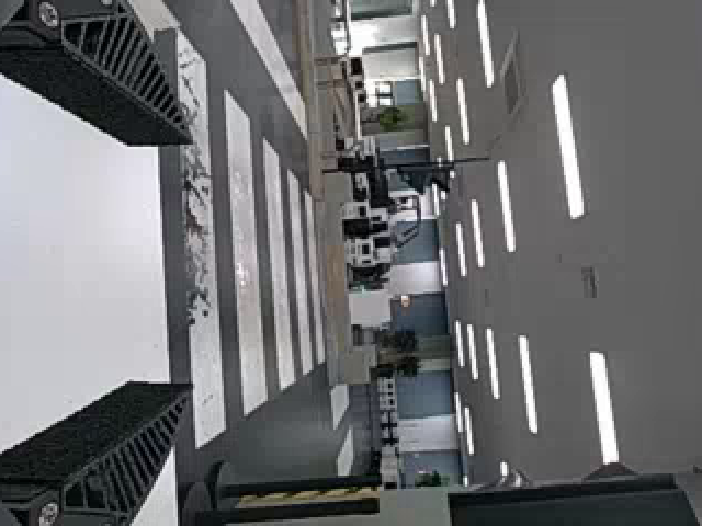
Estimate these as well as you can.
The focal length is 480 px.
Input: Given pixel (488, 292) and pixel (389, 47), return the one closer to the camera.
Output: Pixel (488, 292)
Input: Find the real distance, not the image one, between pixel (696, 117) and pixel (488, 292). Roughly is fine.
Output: About 6.0 m
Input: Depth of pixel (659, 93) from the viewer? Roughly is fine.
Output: About 2.7 m
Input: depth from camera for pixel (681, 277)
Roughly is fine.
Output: About 2.7 m
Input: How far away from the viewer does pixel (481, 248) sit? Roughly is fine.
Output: About 8.5 m
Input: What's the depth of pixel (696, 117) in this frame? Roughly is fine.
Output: About 2.4 m
